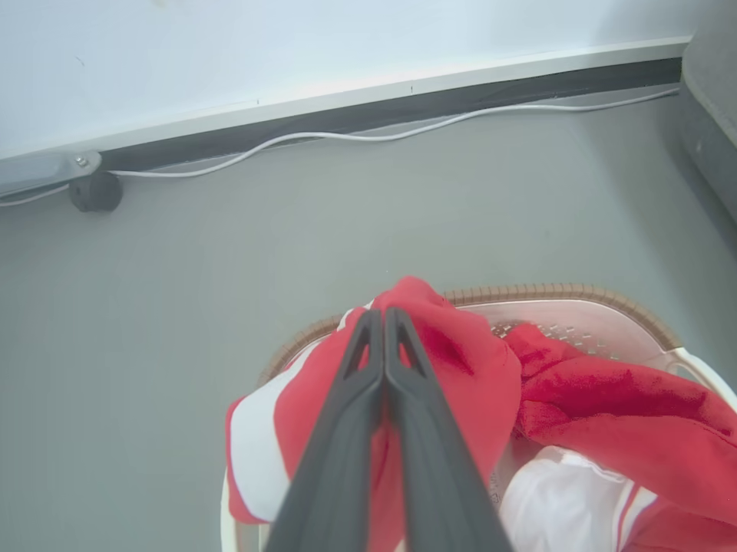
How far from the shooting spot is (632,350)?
25.0cm

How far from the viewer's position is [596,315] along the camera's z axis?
25.8 centimetres

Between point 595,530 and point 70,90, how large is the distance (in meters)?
0.717

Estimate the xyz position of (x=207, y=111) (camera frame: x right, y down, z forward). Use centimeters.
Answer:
(-21.9, -22.5, 52.8)

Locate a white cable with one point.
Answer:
(361, 138)

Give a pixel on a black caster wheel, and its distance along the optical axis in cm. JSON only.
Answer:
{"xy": [95, 192], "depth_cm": 53.5}

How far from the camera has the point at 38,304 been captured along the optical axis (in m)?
0.507

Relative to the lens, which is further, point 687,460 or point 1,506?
point 1,506

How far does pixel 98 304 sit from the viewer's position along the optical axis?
493mm

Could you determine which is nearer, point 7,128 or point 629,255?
point 629,255

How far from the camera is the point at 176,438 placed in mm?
400

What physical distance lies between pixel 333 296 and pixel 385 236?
10.2 cm

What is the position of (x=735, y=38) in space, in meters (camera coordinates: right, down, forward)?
(0.355, -0.232, 0.325)

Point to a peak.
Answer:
(465,369)

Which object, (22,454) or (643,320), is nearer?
(643,320)

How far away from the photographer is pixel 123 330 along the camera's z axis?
470mm

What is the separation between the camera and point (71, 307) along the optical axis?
1.630 feet

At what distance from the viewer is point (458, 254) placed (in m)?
0.454

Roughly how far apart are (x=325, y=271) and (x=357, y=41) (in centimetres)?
28.9

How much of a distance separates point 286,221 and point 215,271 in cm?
11.2
